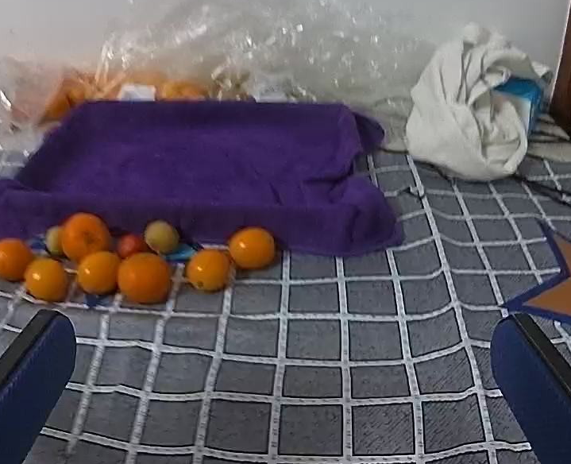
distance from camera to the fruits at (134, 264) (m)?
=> 0.36 metres
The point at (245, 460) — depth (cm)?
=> 26 centimetres
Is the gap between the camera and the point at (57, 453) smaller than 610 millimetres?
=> Yes
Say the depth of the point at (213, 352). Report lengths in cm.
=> 33 centimetres
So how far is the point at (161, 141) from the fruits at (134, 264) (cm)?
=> 24 centimetres
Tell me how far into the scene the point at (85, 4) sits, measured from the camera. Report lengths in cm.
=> 61 centimetres
